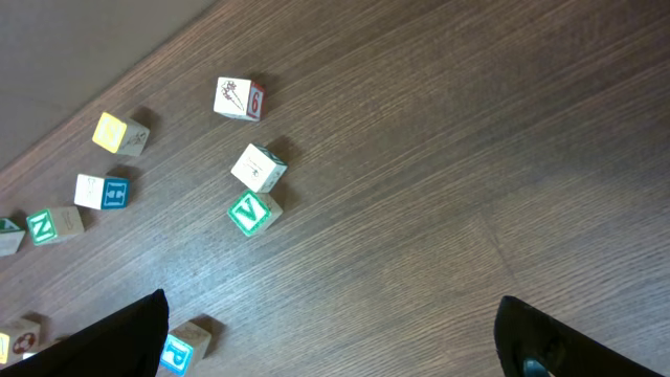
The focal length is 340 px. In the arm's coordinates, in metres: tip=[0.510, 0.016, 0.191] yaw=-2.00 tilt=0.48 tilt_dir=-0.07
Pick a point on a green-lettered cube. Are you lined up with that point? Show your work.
Green-lettered cube: at (254, 211)
Where the gripper would land: (374, 233)
Gap right in the picture: about -0.096 m
Gap up in the picture: about 0.019 m
Picture right, in the arm's axes = (cos(yaw), sin(yaw)) = (cos(-2.00), sin(-2.00)) = (-0.416, -0.909)
Picture up, in the arm's axes = (-sin(yaw), cos(yaw)) = (0.909, -0.416)
Move = gap right * picture right + gap up * picture up = -0.096 * (-0.416, -0.909) + 0.019 * (0.909, -0.416) = (0.057, 0.079) m
Goal = tip + move = (0.510, 0.016) + (0.057, 0.079) = (0.567, 0.095) m
Length of the move = sqrt(0.057^2 + 0.079^2) = 0.097 m
Lined up (within 0.02 m)? 0.097 >= 0.02, so no
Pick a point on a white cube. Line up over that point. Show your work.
White cube: at (259, 168)
Where the gripper would land: (374, 233)
Gap right in the picture: about -0.093 m
Gap up in the picture: about 0.054 m
Picture right, in the arm's axes = (cos(yaw), sin(yaw)) = (cos(-2.00), sin(-2.00)) = (-0.416, -0.909)
Picture up, in the arm's axes = (-sin(yaw), cos(yaw)) = (0.909, -0.416)
Move = gap right * picture right + gap up * picture up = -0.093 * (-0.416, -0.909) + 0.054 * (0.909, -0.416) = (0.088, 0.062) m
Goal = tip + move = (0.510, 0.016) + (0.088, 0.062) = (0.598, 0.078) m
Length of the move = sqrt(0.088^2 + 0.062^2) = 0.108 m
Already lined up (within 0.02 m)? 0.108 >= 0.02, so no
